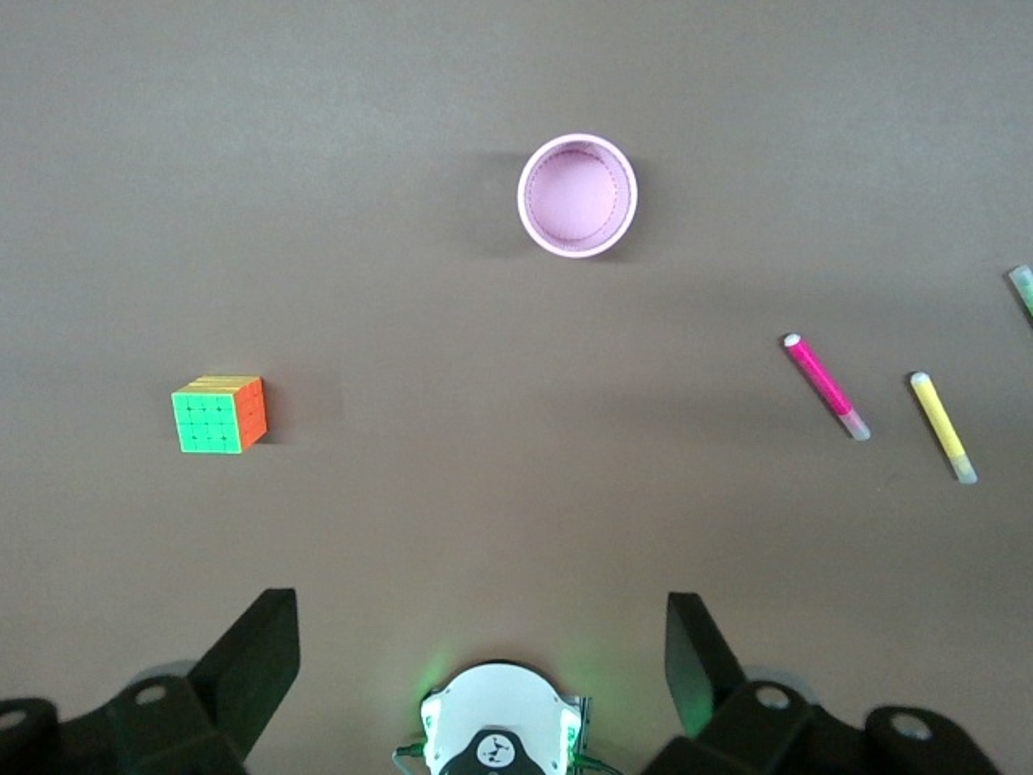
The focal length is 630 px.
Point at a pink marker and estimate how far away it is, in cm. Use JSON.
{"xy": [794, 343], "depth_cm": 58.6}
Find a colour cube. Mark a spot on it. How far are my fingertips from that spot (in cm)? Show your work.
Where the fingertips would meet: at (481, 630), depth ≈ 16.4 cm
Colour cube: at (220, 410), depth ≈ 58.0 cm
Ahead = object depth − fingertip depth = 58.0 − 16.4 = 41.6 cm
Right of the fingertips ≈ -27.0 cm
Down from the fingertips ≈ -4.7 cm
Distance = √(ahead² + right² + down²) = √(41.6² + (-27.0)² + (-4.7)²) = 49.8 cm
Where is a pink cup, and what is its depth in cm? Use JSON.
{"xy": [578, 189], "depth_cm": 55.7}
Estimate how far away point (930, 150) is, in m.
0.539
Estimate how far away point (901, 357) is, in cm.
59.5
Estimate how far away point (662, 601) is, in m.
0.688
